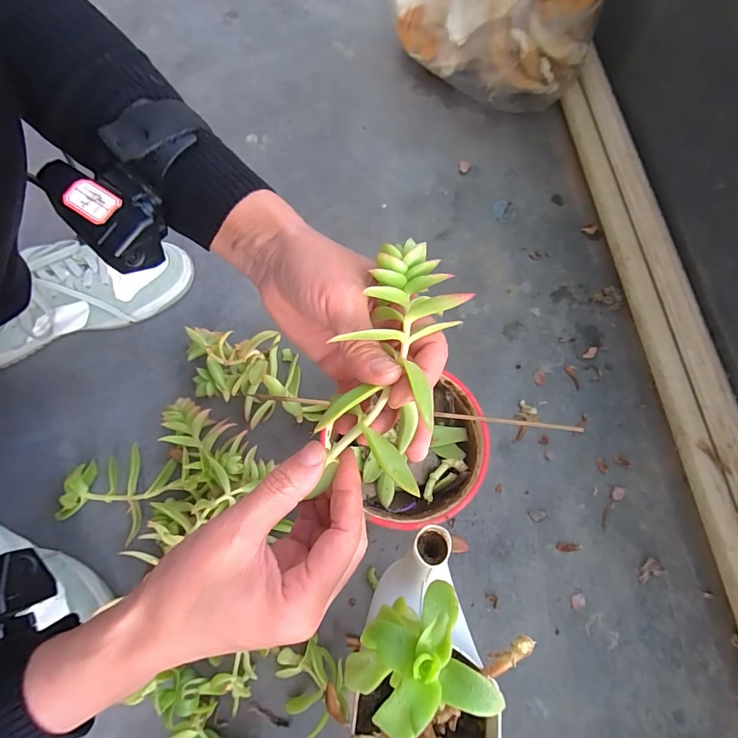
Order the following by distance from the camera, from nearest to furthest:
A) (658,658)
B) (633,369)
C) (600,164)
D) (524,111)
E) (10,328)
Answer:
(658,658) < (10,328) < (633,369) < (600,164) < (524,111)

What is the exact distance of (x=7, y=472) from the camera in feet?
1.39

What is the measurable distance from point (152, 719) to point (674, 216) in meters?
0.70

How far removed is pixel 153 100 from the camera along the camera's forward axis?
237 mm

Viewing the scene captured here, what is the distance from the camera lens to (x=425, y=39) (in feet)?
1.84

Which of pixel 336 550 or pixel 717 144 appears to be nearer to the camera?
pixel 336 550

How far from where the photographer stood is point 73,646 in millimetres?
181

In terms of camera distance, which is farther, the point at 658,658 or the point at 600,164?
the point at 600,164

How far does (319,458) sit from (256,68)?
2.021 feet

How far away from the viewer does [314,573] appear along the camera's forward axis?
18.6 cm

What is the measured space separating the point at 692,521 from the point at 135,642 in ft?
1.51

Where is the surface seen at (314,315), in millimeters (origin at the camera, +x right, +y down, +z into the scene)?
(-28, -28, 219)

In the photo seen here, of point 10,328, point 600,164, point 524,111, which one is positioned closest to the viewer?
point 10,328

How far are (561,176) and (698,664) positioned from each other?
1.780 feet

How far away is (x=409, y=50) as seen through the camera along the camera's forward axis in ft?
1.88

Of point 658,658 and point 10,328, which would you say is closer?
point 658,658

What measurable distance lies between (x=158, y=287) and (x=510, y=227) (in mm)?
411

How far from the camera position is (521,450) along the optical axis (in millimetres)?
415

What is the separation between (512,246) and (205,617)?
47.3cm

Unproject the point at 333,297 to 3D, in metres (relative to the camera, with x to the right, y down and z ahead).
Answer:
(-0.017, -0.035, 0.207)

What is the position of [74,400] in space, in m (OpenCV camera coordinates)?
(-0.309, 0.035, 0.449)

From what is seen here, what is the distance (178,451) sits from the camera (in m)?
0.41

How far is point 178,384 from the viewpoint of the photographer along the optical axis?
45.2 centimetres
